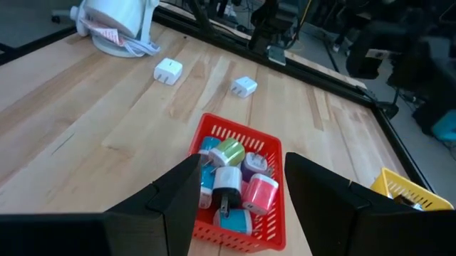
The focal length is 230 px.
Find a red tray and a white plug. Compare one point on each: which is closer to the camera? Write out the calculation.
Red tray: pixel (217, 127), depth ≈ 31.6 cm
White plug: pixel (168, 68), depth ≈ 42.1 cm
Depths: 31.6 < 42.1
Closer: red tray
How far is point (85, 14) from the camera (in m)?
0.405
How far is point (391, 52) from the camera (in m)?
0.247
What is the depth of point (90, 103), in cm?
33.6
